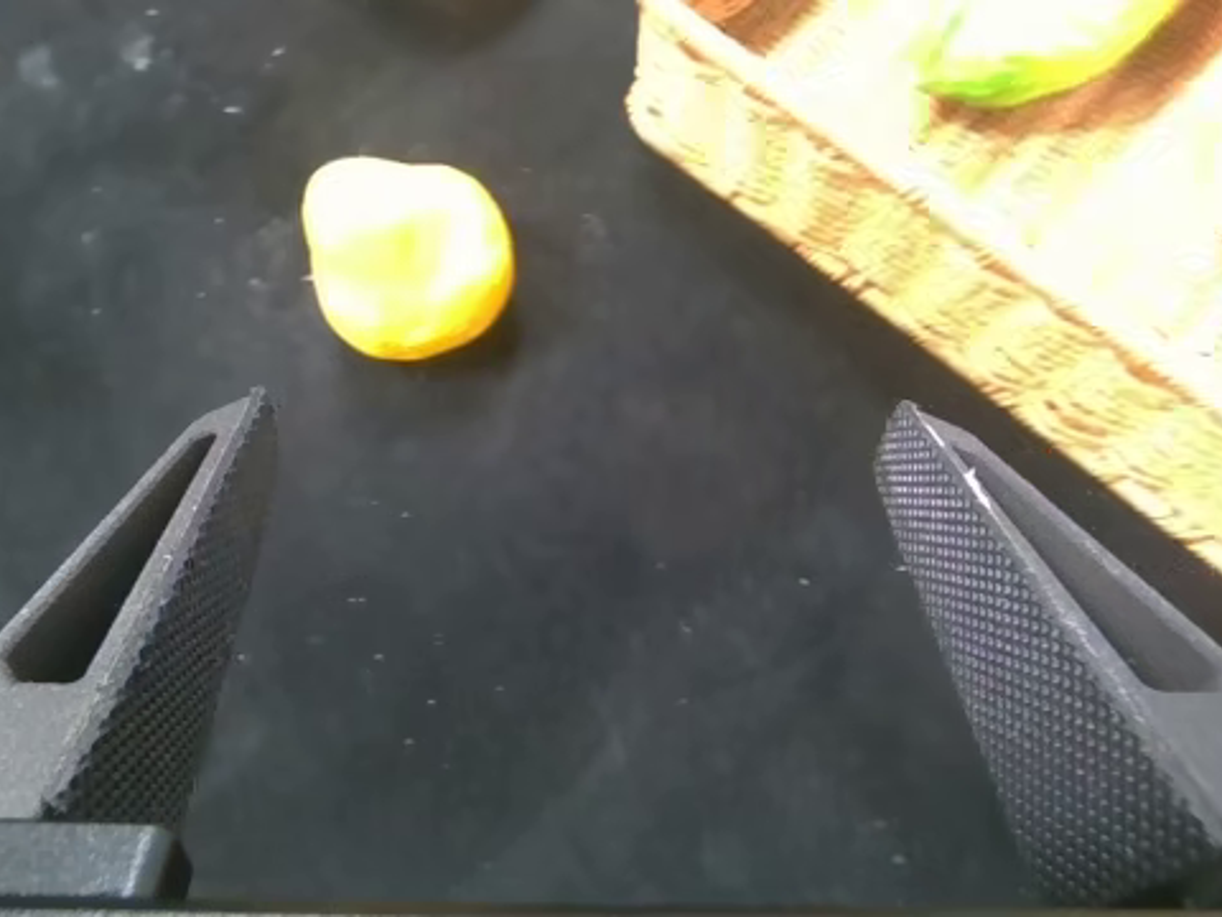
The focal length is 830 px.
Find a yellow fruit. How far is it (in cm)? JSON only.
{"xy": [400, 220], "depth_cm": 28.3}
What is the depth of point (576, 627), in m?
0.288
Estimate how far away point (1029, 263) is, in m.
0.243
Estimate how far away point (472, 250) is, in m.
0.291
